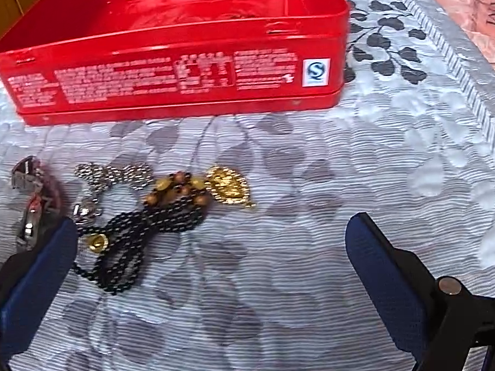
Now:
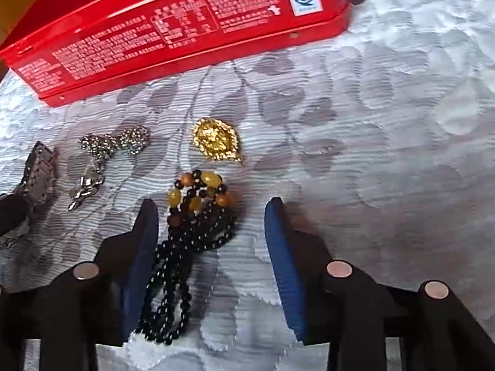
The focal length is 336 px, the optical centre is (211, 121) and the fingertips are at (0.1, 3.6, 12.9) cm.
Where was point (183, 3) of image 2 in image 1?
[211, 55]
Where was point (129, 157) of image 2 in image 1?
[130, 192]
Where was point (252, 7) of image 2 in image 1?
[270, 72]
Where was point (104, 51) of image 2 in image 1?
[113, 81]
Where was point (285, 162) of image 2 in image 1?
[293, 210]
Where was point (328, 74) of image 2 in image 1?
[324, 140]
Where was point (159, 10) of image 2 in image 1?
[186, 56]
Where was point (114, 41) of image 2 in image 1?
[128, 74]
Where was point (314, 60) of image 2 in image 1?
[311, 126]
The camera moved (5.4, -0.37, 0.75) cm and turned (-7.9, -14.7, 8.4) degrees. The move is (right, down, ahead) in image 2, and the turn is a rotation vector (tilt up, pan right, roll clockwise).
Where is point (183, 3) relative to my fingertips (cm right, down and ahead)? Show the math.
In image 1: (211, 55)
Lens distortion: small
Without the rotation = (211, 55) rotated by (7.9, 14.7, -8.4) degrees = (287, -4)
Disparity in x = 287 - 183 = 104 px
Pixels from centre = 287 - 211 = 76 px
Depth = (focal length * move right - pixels from centre * move ahead) / disparity = (336 * 5.4 - 76 * 0.75) / 104 = (1814.4 - 57) / 104 = 1757.4 / 104 = 16.9 cm
Right of the camera: about -1.5 cm
Down from the camera: about -6.2 cm
Offset = (right, down, depth) - fingertips = (-1.5, -6.2, 16.9) - (0.1, 3.6, 12.9) = (-1.6, -9.8, 4.0) cm
Would closing now pinch that exact spot? no
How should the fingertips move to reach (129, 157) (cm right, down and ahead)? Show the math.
In image 1: (130, 192)
Lens distortion: small
Without the rotation = (130, 192) rotated by (7.9, 14.7, -8.4) degrees = (226, 148)
Disparity in x = 226 - 129 = 97 px
Pixels from centre = 226 - 211 = 15 px
Depth = (focal length * move right - pixels from centre * move ahead) / disparity = (336 * 5.4 - 15 * 0.75) / 97 = (1814.4 - 11.25) / 97 = 1803.15 / 97 = 18.6 cm
Right of the camera: about -4.7 cm
Down from the camera: about 2.1 cm
Offset = (right, down, depth) - fingertips = (-4.7, 2.1, 18.6) - (0.1, 3.6, 12.9) = (-4.8, -1.5, 5.7) cm
Would closing now pinch that exact spot? no
